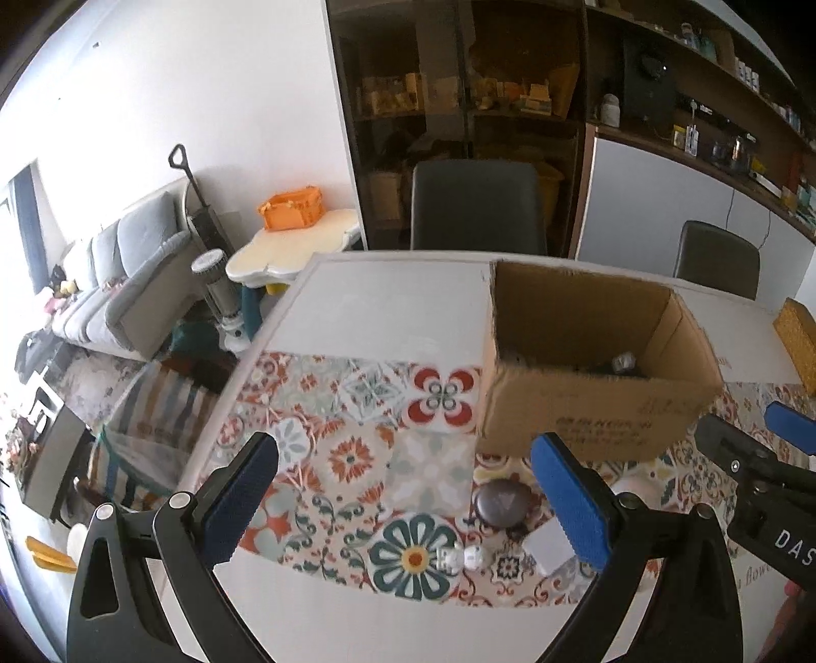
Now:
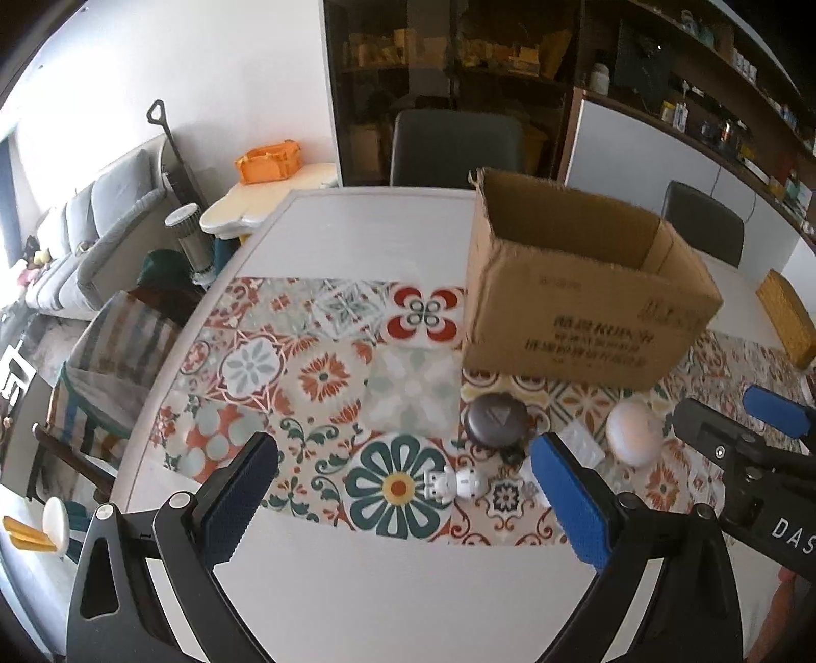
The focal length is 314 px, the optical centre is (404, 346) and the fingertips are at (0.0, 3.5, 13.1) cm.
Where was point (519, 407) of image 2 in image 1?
[524, 489]
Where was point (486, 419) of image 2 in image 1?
[493, 505]
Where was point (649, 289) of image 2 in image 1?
[646, 391]
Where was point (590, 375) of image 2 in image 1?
[594, 454]
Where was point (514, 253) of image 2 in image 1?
[516, 375]
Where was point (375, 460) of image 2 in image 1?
[395, 535]
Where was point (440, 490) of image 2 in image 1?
[450, 564]
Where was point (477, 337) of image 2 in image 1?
[487, 434]
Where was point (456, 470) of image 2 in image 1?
[465, 546]
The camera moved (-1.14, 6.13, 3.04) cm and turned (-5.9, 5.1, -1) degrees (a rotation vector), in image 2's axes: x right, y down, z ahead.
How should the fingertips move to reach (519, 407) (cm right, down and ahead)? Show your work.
Match in image 1: (524, 489)
Lens distortion: too large to triangulate
Depth ~ 26.0 cm
Right of the camera ~ 10.2 cm
Down from the camera ~ 5.3 cm
From the fingertips = (right, down, depth) - fingertips = (10.2, 5.3, 26.0) - (0.0, 3.5, 13.1) = (10.2, 1.8, 12.9) cm
Is that point where the fingertips would close? no
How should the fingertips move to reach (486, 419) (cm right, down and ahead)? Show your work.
Match in image 1: (493, 505)
Lens distortion: too large to triangulate
Depth ~ 25.1 cm
Right of the camera ~ 6.9 cm
Down from the camera ~ 6.1 cm
From the fingertips = (right, down, depth) - fingertips = (6.9, 6.1, 25.1) - (0.0, 3.5, 13.1) = (6.9, 2.6, 12.0) cm
Is that point where the fingertips would close? no
